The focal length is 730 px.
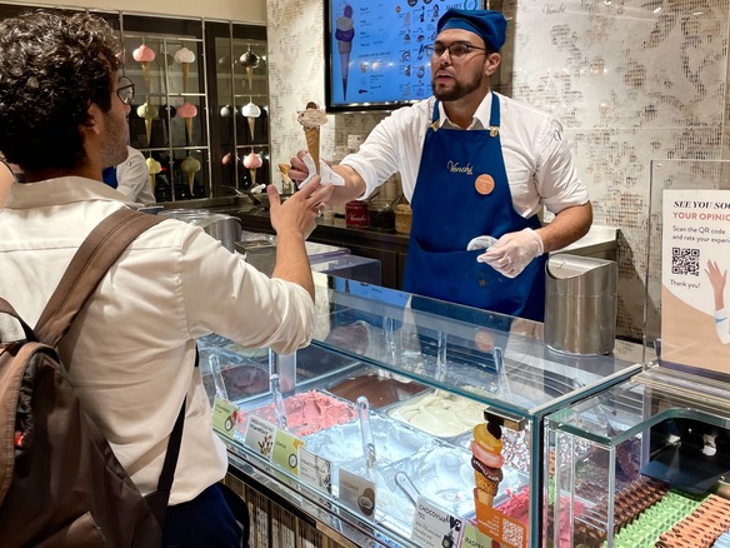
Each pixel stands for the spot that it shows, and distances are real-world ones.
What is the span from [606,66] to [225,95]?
3261 millimetres

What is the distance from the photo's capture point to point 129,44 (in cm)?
533

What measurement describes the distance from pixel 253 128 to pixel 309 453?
457cm

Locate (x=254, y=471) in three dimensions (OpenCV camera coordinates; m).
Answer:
(-0.28, 0.49, 1.81)

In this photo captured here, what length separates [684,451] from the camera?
4.36 ft

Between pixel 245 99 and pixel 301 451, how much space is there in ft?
15.5

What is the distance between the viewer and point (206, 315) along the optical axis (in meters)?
1.13

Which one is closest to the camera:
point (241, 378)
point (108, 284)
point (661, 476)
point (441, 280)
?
point (108, 284)

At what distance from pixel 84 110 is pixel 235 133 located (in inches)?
193

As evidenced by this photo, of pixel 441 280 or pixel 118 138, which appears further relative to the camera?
pixel 441 280

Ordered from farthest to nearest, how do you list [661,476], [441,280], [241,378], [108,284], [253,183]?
[253,183] → [441,280] → [241,378] → [661,476] → [108,284]

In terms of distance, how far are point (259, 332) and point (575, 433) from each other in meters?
0.53

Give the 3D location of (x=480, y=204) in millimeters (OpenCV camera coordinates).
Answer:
(413, -249, 2650)

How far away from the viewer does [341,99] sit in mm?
4855

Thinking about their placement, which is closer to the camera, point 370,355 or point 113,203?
point 113,203

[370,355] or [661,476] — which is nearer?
[661,476]

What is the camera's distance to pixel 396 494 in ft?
5.12

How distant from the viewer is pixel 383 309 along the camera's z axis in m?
2.01

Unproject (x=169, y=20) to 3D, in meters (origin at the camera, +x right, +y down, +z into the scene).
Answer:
(-1.49, -1.93, 5.50)

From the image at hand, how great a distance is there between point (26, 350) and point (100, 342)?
12cm

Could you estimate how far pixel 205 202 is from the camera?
5.78 m

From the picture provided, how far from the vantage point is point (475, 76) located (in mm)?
2623

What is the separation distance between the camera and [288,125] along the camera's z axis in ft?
18.6
